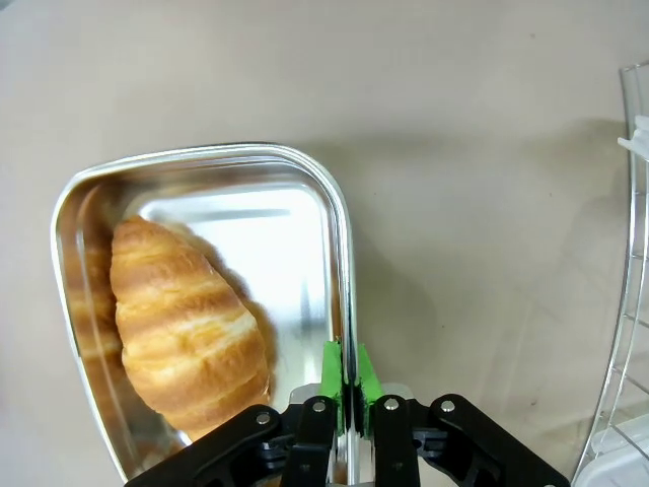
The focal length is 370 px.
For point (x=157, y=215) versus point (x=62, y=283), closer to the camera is point (x=62, y=283).
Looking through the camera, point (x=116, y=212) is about 16 cm away.
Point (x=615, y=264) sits 16 cm from the camera.
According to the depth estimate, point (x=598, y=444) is 19 cm from the camera.
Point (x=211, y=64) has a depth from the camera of 16 cm.
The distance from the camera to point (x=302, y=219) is 16 cm.
